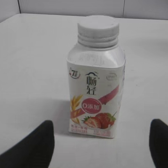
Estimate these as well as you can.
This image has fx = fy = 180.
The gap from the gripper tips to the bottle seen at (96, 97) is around 54mm.
